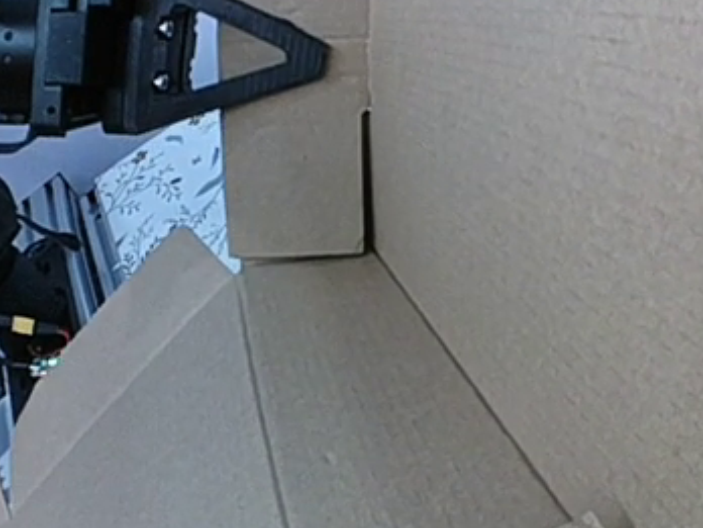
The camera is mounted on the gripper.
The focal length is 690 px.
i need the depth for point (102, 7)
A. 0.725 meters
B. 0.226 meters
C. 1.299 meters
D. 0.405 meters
B
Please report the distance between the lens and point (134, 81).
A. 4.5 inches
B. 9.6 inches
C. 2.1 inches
B
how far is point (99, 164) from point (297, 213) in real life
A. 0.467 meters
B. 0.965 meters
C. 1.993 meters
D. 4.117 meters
A
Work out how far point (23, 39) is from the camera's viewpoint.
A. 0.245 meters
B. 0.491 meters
A
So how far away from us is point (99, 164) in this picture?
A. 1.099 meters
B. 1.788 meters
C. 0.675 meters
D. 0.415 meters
C
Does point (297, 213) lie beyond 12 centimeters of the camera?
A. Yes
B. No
A
